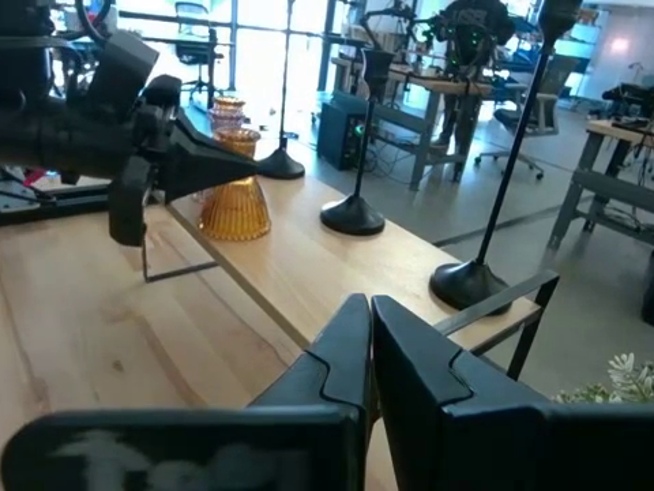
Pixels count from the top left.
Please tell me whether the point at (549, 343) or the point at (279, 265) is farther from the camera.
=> For the point at (549, 343) versus the point at (279, 265), the deeper object is the point at (549, 343).
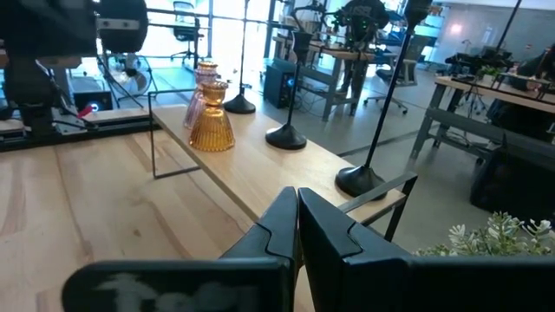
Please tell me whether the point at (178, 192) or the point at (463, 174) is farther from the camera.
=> For the point at (178, 192) versus the point at (463, 174), the deeper object is the point at (463, 174).
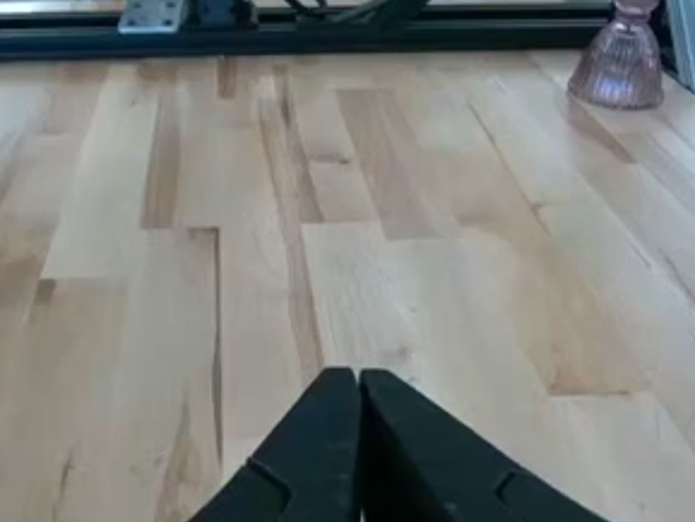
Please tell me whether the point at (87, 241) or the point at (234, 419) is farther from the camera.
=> For the point at (87, 241) versus the point at (234, 419), the deeper object is the point at (87, 241).
